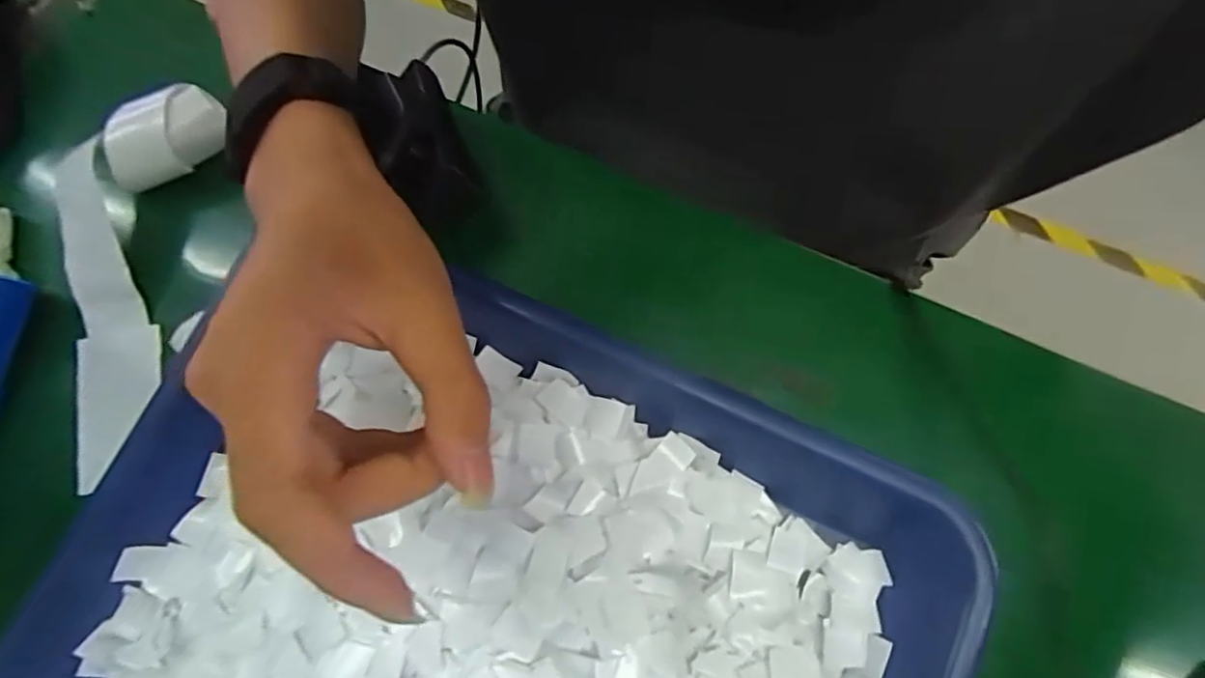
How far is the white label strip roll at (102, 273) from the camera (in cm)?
30.6
